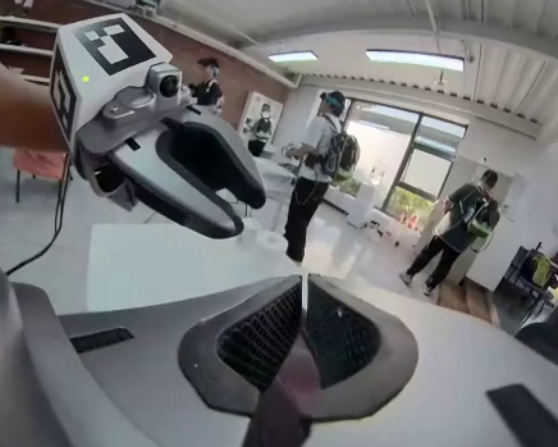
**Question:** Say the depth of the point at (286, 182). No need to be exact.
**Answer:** ~2.02m

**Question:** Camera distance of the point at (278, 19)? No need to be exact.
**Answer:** ~2.03m

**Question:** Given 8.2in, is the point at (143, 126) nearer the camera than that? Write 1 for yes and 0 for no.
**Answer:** 1

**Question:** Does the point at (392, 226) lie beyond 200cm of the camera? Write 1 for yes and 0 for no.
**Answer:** 1

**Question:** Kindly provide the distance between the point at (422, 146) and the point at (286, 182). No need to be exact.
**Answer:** ~3.00m

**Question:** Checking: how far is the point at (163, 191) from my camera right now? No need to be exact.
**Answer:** ~0.11m

